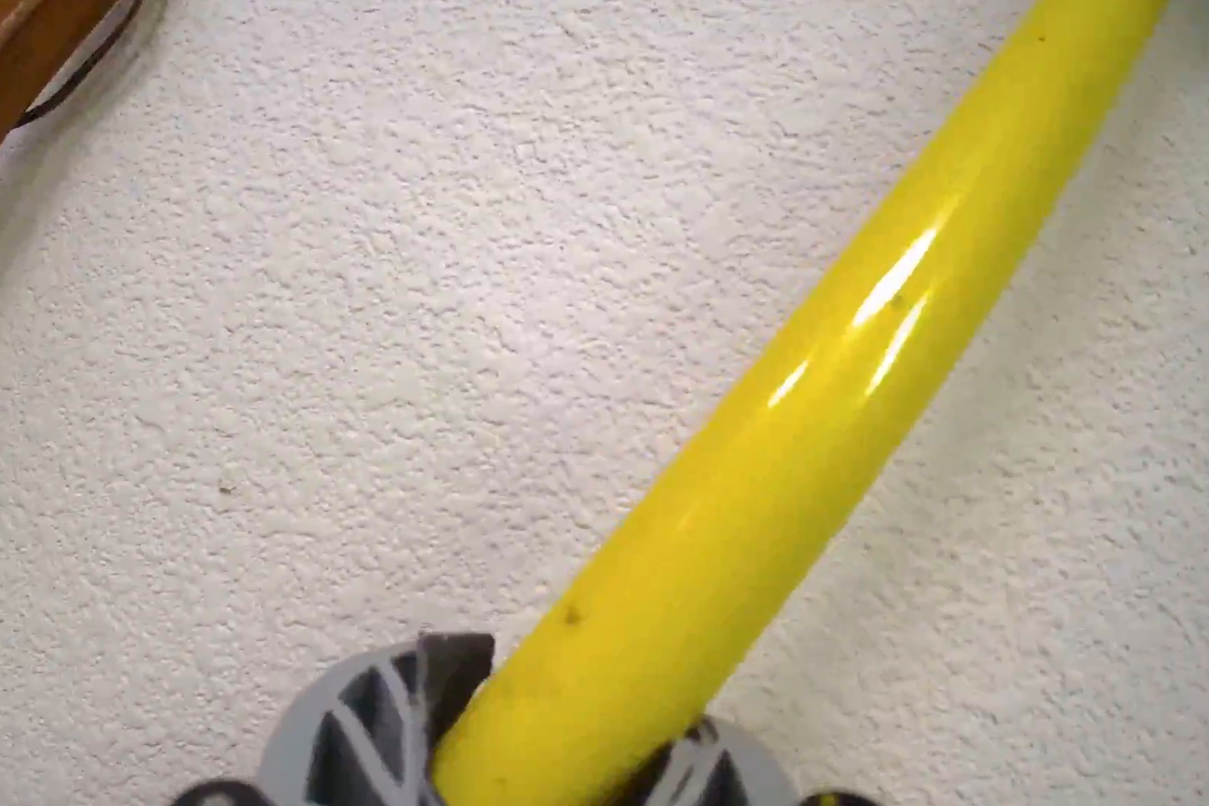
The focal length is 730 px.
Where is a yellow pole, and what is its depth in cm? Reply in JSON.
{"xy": [641, 641], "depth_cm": 9.4}
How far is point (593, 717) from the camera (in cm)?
9.2
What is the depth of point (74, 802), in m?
0.178
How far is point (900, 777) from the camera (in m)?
0.147
